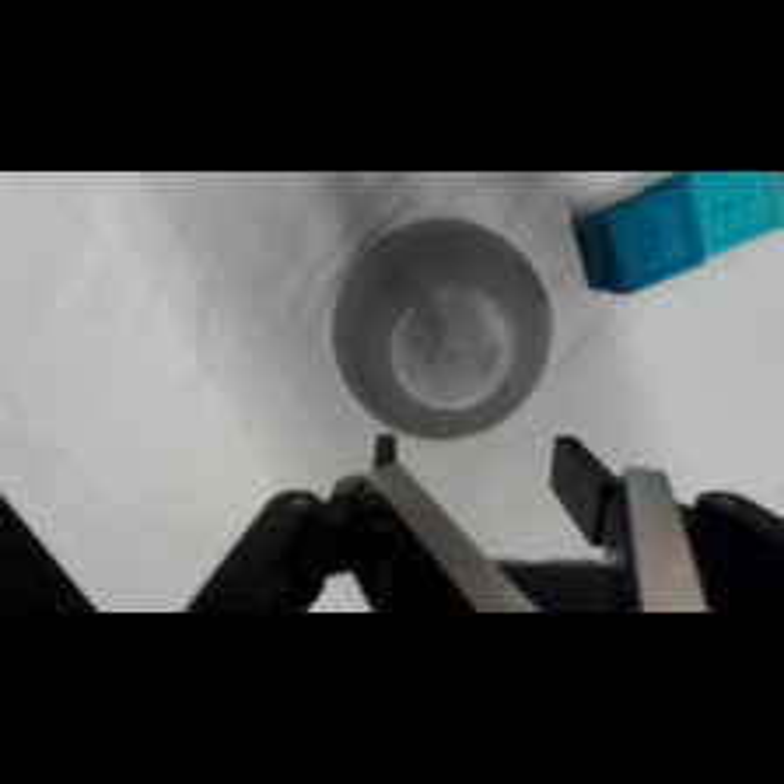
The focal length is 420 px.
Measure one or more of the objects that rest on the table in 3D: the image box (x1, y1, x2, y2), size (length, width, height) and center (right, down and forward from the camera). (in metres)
1. gray cup: [332, 220, 553, 441]; [0.154, 0.150, 0.066]; [0.038, -0.046, 0.317] m
2. blue block: [574, 210, 620, 294]; [0.056, 0.011, 0.045]; [0.149, -0.102, 0.314] m

